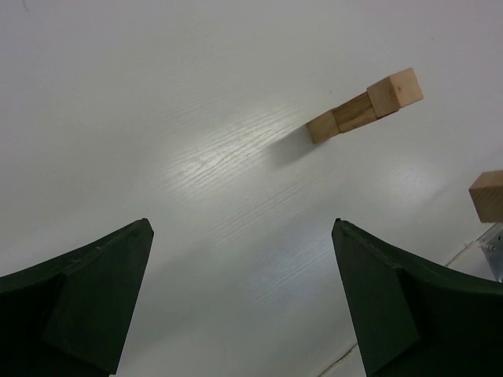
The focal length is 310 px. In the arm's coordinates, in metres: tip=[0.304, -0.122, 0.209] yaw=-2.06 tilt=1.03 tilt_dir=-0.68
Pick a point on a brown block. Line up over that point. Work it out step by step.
Brown block: pixel (486, 192)
Where the gripper would land: (191, 228)
Error right in the image ≈ 0.183 m
Error up in the image ≈ 0.024 m
Image right, in the arm's axes = (cos(yaw), sin(yaw)) = (cos(-2.06), sin(-2.06)) = (-0.470, -0.883)
Image up, in the arm's axes = (-sin(yaw), cos(yaw)) = (0.883, -0.470)
Move = error right * image right + error up * image up = 0.183 * (-0.470, -0.883) + 0.024 * (0.883, -0.470) = (-0.065, -0.173) m
Goal = tip + move = (0.304, -0.122) + (-0.065, -0.173) = (0.239, -0.295) m
Length of the move = sqrt((-0.065)^2 + (-0.173)^2) = 0.185 m
Lined up already (within 0.02 m)? 0.185 >= 0.02, so no
